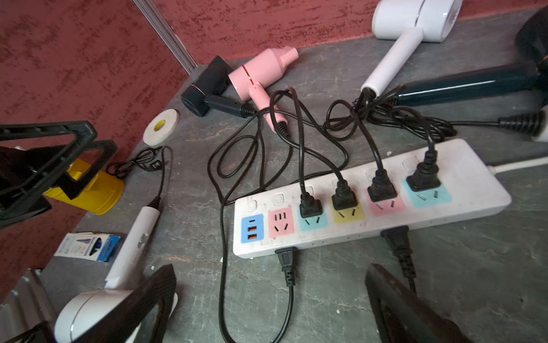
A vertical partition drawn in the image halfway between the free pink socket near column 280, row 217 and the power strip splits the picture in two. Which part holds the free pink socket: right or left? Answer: Left.
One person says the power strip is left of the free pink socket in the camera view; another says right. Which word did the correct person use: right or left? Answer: Right.
